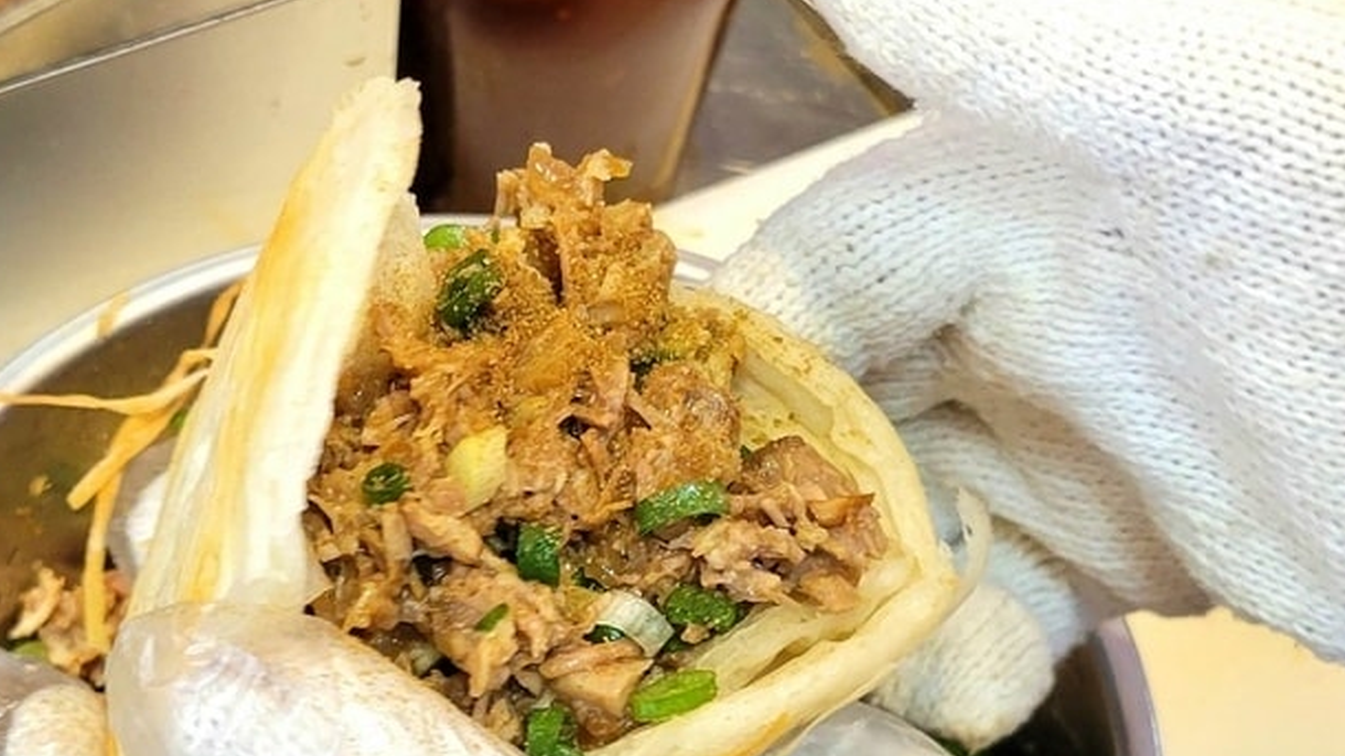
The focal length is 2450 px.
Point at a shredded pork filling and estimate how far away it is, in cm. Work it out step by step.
Pixel: (565, 468)
Edges: (457, 230), (651, 717)
Apparent span = √((651 - 457)² + (717 - 230)²) = 524 px
Actual span ≈ 7.7 cm
Distance from the camera = focal length · actual span / apparent span = 2450 · 7.7 / 524 = 36.0 cm
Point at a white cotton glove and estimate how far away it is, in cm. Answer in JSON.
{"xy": [1260, 276], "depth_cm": 35.5}
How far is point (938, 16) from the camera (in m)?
0.353
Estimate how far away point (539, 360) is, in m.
0.368
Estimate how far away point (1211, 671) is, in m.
0.502
